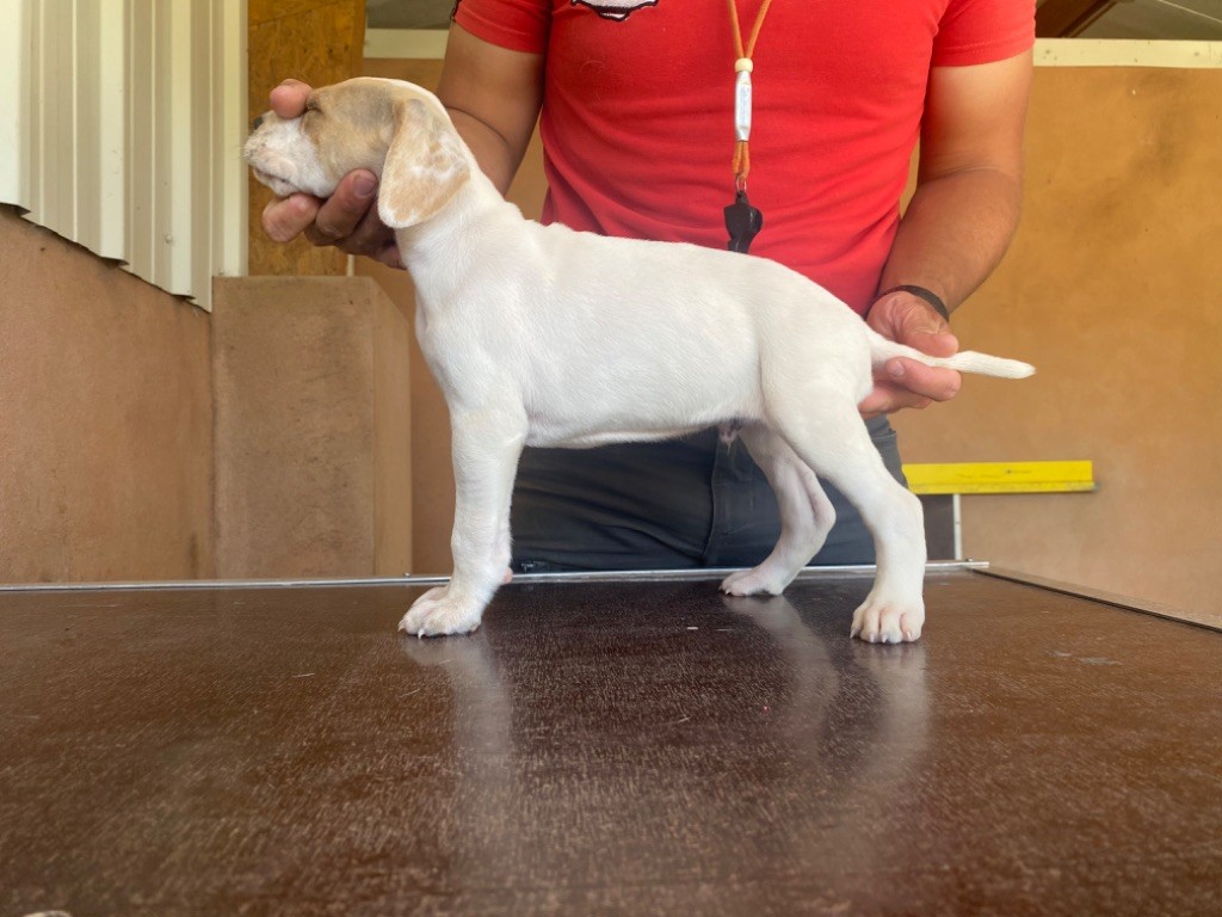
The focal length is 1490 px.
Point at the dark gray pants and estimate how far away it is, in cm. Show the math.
Location: (665, 509)
Opposite edges: (514, 512), (903, 479)
Size in pixels = sqrt((903 - 514)^2 + (512 - 479)^2) = 390 px
Actual size: about 34.1 cm
Depth = focal length * actual size / size in pixels = 1490 * 34.1 / 390 = 130.3 cm
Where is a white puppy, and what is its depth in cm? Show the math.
Location: (611, 354)
Opposite edges: (251, 140), (923, 537)
Size in pixels = sqrt((923 - 251)^2 + (537 - 140)^2) = 781 px
Actual size: about 55.9 cm
Depth = focal length * actual size / size in pixels = 1490 * 55.9 / 781 = 106.6 cm
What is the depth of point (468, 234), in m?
1.092
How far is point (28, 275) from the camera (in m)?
1.509
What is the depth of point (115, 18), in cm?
169.6
